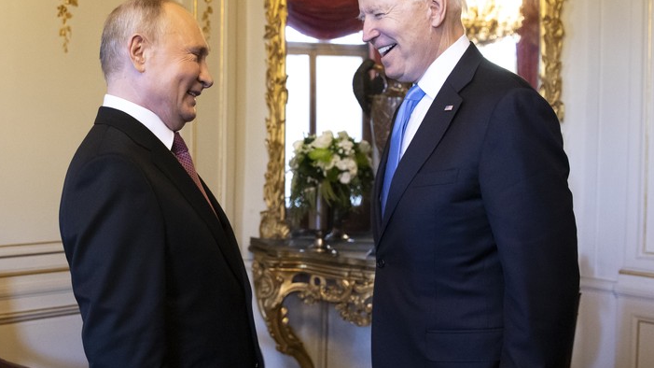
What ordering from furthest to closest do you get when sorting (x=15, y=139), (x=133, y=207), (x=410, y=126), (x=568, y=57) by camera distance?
(x=568, y=57) > (x=15, y=139) > (x=410, y=126) > (x=133, y=207)

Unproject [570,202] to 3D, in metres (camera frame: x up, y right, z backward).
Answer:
(-0.04, 0.49, -1.56)

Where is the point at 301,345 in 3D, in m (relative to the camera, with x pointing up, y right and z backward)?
(-0.83, -0.13, -3.95)

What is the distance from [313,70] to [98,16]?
3.73 feet

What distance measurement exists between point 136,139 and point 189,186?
0.51 ft

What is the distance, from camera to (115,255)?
1.48 metres

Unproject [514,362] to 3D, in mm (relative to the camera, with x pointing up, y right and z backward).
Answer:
(-356, 374, -1535)

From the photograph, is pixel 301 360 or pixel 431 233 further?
pixel 301 360

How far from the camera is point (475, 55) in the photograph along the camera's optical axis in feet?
5.77

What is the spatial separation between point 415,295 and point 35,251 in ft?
6.60

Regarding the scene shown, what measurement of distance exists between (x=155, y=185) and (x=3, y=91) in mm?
1753

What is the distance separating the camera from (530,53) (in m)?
3.79

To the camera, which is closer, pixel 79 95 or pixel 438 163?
pixel 438 163

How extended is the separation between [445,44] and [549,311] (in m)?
0.65

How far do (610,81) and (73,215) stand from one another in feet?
9.26

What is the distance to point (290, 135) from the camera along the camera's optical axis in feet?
13.2

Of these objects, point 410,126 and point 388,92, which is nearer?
point 410,126

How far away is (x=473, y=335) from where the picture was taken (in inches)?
64.0

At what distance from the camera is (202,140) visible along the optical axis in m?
3.84

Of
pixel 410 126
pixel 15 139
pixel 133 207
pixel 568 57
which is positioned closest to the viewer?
pixel 133 207

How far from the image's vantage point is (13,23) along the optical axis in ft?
10.0

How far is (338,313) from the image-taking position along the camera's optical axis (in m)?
4.20

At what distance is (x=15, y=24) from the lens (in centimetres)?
307
